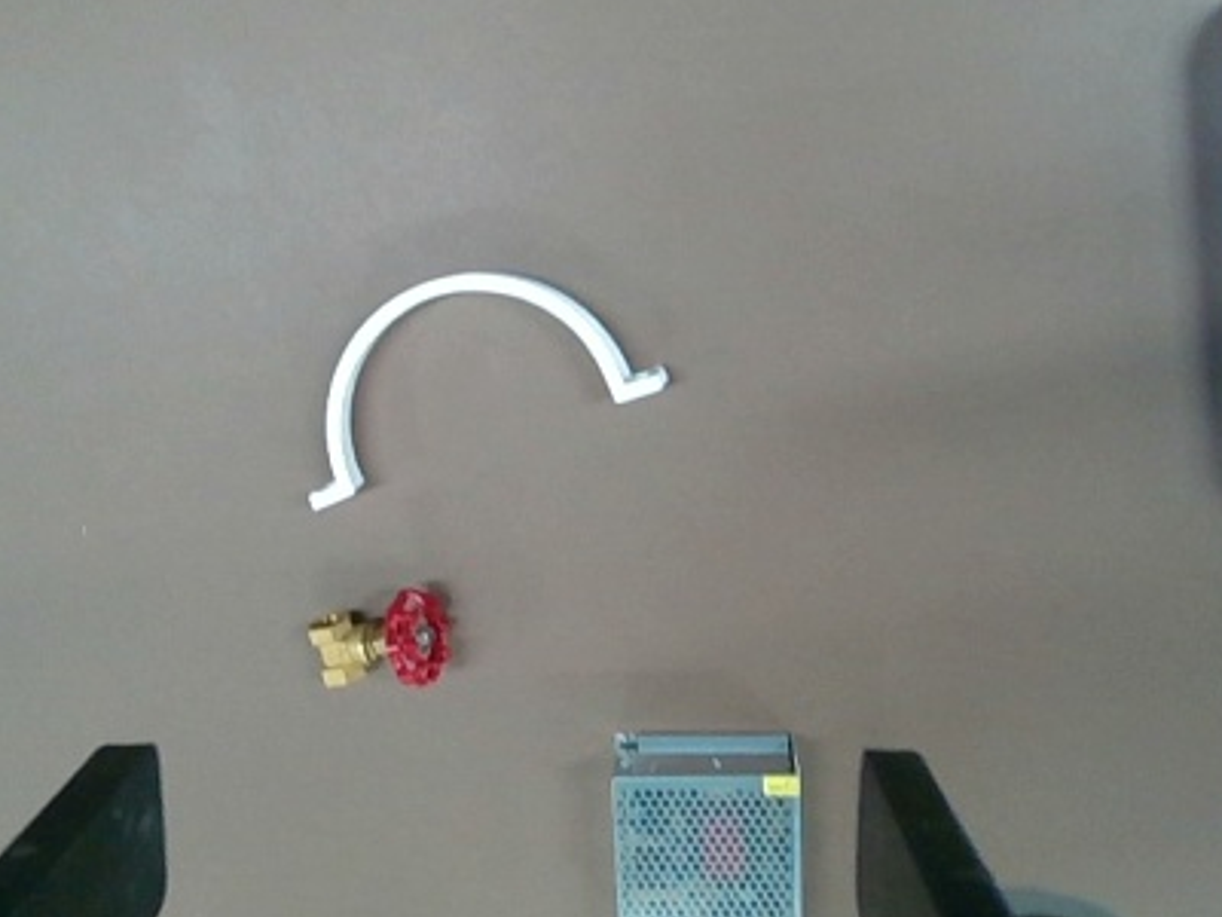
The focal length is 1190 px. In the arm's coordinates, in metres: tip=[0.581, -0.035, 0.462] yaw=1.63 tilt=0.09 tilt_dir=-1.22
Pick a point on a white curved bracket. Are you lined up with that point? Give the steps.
White curved bracket: at (624, 383)
Spot straight below the gripper: (639, 389)
Offset right in the picture ~ -0.008 m
Offset up in the picture ~ 0.002 m
Picture right, in the arm's axes = (cos(yaw), sin(yaw)) = (cos(1.63), sin(1.63)) = (-0.059, 0.998)
Picture up, in the arm's axes = (-sin(yaw), cos(yaw)) = (-0.998, -0.059)
Move = offset right * picture right + offset up * picture up = -0.008 * (-0.059, 0.998) + 0.002 * (-0.998, -0.059) = (-0.002, -0.008) m
New position = tip + move = (0.581, -0.035) + (-0.002, -0.008) = (0.579, -0.043) m
Distance to move = sqrt((-0.002)**2 + (-0.008)**2) = 0.008 m
Lined up (within 0.02 m)? 0.008 < 0.02, so yes
